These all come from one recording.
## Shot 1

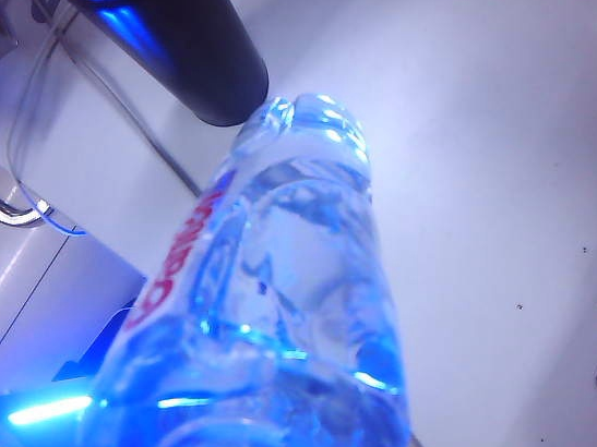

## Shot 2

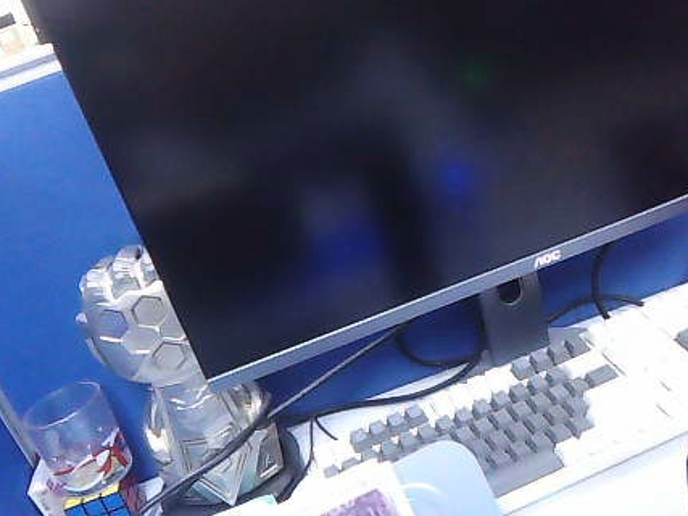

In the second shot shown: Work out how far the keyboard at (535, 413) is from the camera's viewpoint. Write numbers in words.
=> sixty-six centimetres
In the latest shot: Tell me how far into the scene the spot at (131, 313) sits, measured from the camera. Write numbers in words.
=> sixty-two centimetres
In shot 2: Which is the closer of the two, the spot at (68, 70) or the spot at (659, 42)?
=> the spot at (68, 70)
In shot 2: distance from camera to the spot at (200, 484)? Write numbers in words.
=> sixty-seven centimetres
